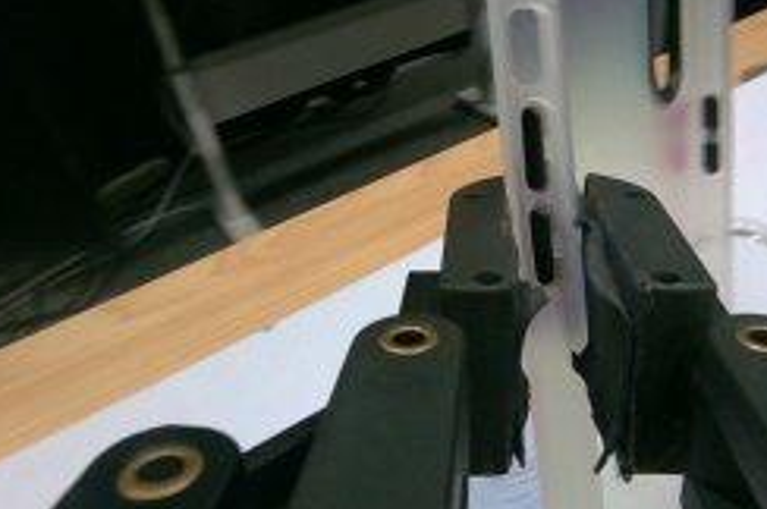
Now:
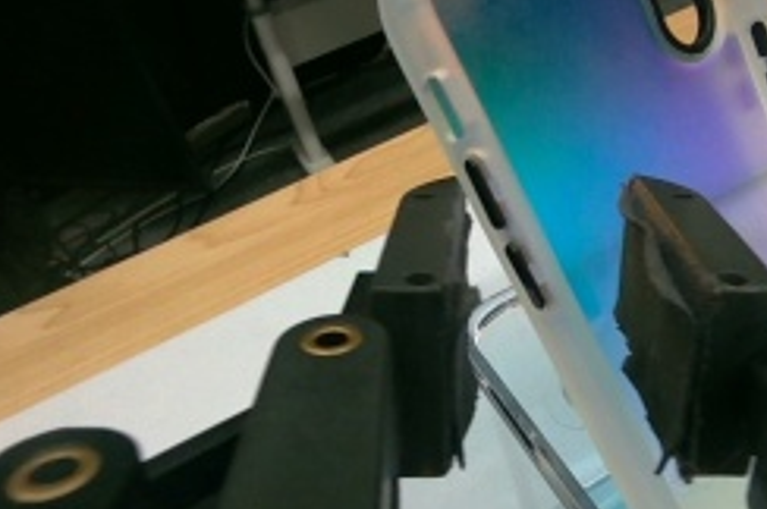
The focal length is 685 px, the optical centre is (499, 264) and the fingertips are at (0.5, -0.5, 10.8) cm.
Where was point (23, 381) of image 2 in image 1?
out of view
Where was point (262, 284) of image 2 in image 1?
[180, 360]
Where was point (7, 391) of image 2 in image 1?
out of view
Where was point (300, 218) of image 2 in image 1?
[220, 289]
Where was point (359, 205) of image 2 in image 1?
[283, 276]
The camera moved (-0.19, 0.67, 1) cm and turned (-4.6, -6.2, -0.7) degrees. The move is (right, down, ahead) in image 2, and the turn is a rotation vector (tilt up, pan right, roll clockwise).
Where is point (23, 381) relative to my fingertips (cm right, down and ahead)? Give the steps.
Same point in image 1: out of view, so can't triangulate
Depth ≈ 26.5 cm
Right of the camera ≈ -18.6 cm
Down from the camera ≈ 4.6 cm
From the fingertips = (right, down, depth) − fingertips = (-18.6, 4.6, 26.5) − (0.5, -0.5, 10.8) = (-19.1, 5.1, 15.7) cm
Between the fingers? no
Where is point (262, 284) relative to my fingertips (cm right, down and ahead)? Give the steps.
Same point in image 1: (180, 360)
Lens distortion: small, but the parallax is too slight for a reliable depth
Depth ≈ 28.6 cm
Right of the camera = (x − centre x) × depth ÷ focal length = (262 − 499) × 28.6 ÷ 685 = -9.9 cm
Down from the camera = (y − centre y) × depth ÷ focal length = (284 − 264) × 28.6 ÷ 685 = 0.8 cm
From the fingertips = (right, down, depth) − fingertips = (-9.9, 0.8, 28.6) − (0.5, -0.5, 10.8) = (-10.4, 1.3, 17.8) cm
Between the fingers? no
